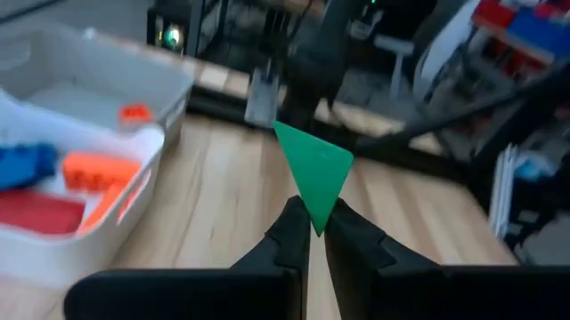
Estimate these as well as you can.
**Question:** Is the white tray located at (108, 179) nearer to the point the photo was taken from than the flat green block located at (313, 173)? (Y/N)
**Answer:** N

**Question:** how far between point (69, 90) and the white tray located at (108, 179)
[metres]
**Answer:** 0.21 metres

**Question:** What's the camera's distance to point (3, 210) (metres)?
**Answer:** 0.23 metres

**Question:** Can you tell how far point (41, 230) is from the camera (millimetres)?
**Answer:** 222 millimetres

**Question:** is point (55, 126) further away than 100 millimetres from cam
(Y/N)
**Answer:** Y

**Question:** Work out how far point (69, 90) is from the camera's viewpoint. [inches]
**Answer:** 16 inches

